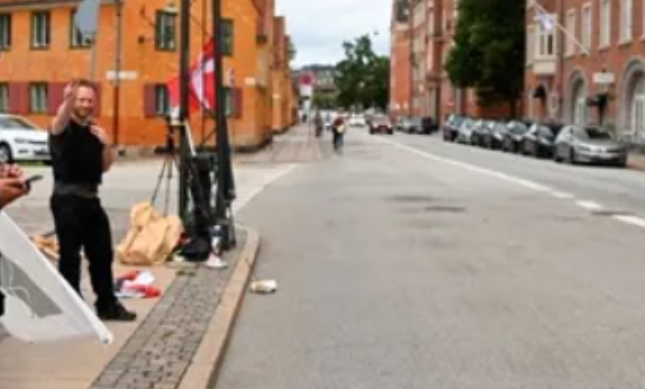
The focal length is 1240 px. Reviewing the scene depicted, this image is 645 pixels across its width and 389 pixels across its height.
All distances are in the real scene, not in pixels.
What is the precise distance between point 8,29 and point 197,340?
42262mm

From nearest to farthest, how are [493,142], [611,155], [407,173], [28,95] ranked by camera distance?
[407,173]
[611,155]
[28,95]
[493,142]

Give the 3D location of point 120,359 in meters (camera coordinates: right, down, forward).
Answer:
(-1.21, 0.99, 7.61)

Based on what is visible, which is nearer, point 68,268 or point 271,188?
point 68,268

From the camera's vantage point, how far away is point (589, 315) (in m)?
9.41

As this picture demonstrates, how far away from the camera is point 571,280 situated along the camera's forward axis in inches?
447

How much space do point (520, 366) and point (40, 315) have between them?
3.23 m

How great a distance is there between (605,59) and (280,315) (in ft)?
156

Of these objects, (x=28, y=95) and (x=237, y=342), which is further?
(x=28, y=95)

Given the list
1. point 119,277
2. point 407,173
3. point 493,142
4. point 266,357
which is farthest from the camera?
point 493,142

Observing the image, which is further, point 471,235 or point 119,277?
point 471,235

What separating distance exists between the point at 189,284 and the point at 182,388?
13.7 ft

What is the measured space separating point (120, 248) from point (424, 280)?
10.1 ft

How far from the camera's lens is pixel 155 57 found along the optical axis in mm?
45180

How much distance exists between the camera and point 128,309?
9.35 m

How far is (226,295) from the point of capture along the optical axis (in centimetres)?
1016

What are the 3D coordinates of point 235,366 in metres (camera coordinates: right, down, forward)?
(-0.54, 1.08, 7.87)

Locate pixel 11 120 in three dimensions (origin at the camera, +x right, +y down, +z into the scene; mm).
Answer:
(-9318, -2218, 38187)

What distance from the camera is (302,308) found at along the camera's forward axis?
33.0 feet

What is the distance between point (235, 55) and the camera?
5013 centimetres

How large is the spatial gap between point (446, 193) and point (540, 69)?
4443cm

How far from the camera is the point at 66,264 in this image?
882cm

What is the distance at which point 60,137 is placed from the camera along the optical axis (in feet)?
29.0
